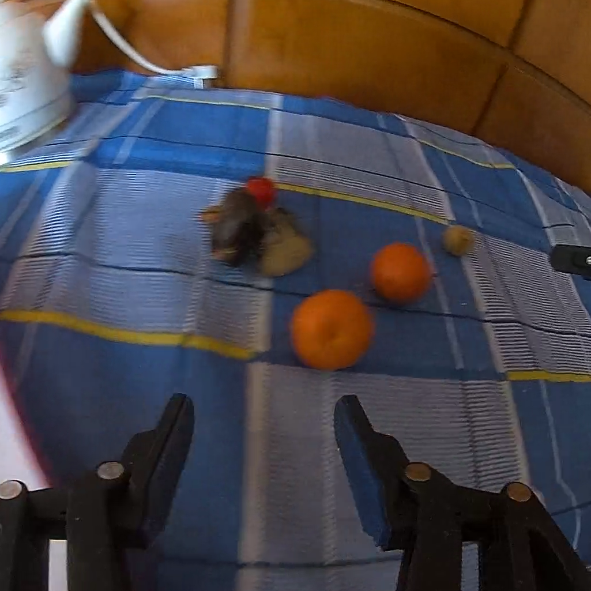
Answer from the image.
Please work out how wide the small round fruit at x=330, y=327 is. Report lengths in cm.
Around 4.3 centimeters, I'd say.
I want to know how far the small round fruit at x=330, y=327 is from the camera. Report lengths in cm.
I'd estimate 17.1 centimeters.
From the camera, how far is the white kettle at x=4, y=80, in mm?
210 millimeters or so.
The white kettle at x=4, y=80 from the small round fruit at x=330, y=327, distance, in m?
Just about 0.353 meters.
